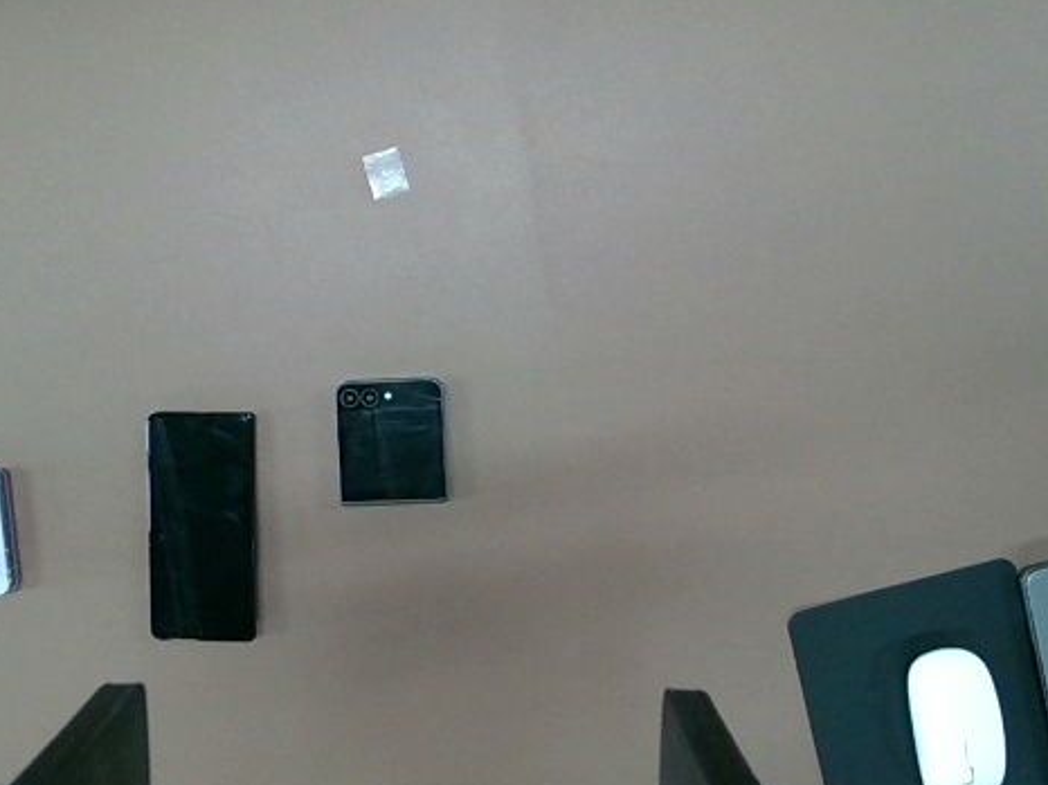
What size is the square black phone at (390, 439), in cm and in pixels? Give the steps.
True span ≈ 8.1 cm
Endpoints: (388, 381), (393, 503)
Span in pixels = sqrt((393 - 388)^2 + (503 - 381)^2) = 122 px
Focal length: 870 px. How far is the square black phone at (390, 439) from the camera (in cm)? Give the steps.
Depth = focal length * true span / span in pixels = 870 * 8.1 / 122 = 57.8 cm
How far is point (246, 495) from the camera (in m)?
0.583
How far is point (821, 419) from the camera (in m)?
0.589
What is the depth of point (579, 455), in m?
0.591
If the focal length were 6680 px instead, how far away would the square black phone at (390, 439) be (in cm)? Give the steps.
Depth = focal length * true span / span in pixels = 6680 * 8.1 / 122 = 443.5 cm
